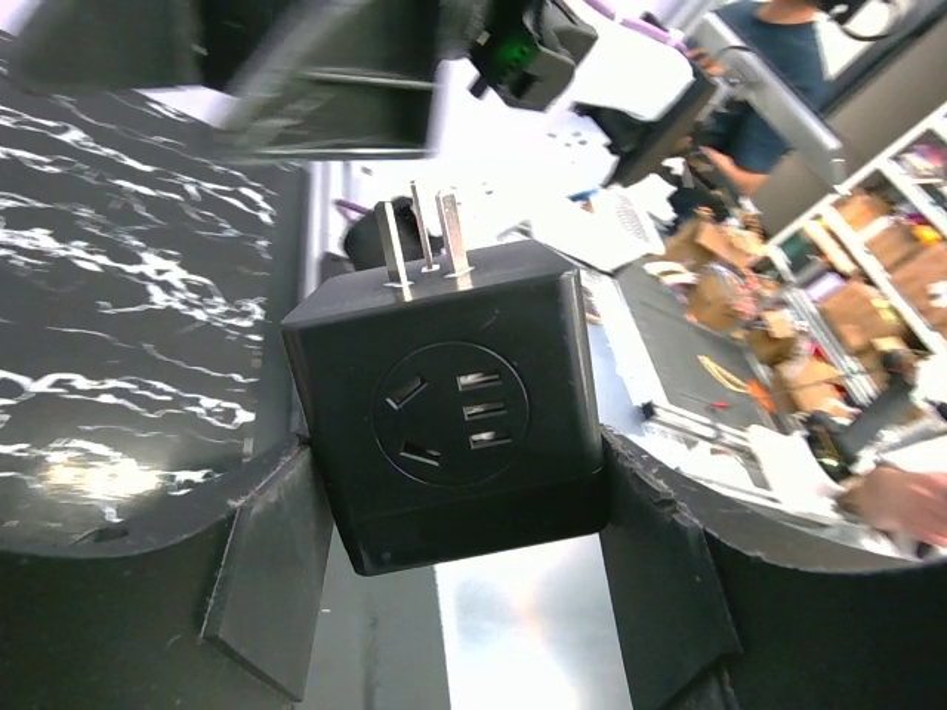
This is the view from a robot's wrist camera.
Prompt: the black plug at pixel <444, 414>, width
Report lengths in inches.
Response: 2.2 in.

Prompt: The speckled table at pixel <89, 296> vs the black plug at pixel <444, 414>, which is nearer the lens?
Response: The black plug.

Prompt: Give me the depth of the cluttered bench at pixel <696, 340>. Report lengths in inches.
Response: 136.9 in.

